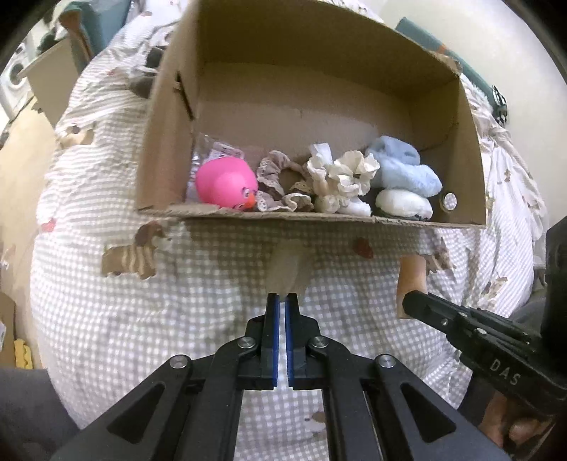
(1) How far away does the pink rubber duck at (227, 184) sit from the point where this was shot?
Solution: 13.7 cm
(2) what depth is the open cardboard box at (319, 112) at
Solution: 20.2 cm
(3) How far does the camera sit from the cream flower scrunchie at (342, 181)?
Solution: 15.2 cm
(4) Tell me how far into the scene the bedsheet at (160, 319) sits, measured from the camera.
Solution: 13.3 cm
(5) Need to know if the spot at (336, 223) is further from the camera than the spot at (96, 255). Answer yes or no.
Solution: Yes
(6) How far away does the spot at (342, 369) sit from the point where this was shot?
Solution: 6.3 cm
